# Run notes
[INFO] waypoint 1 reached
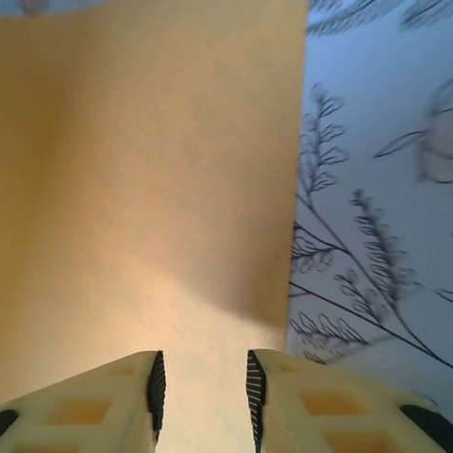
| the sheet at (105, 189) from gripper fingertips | 7 centimetres |
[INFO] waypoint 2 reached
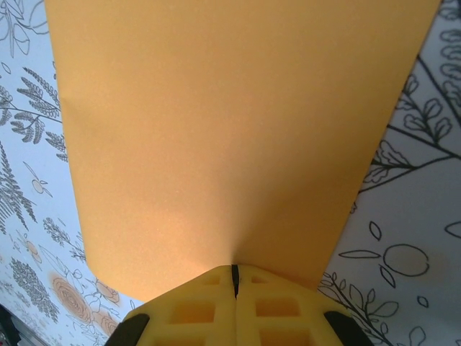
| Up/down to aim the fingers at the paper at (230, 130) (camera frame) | up |
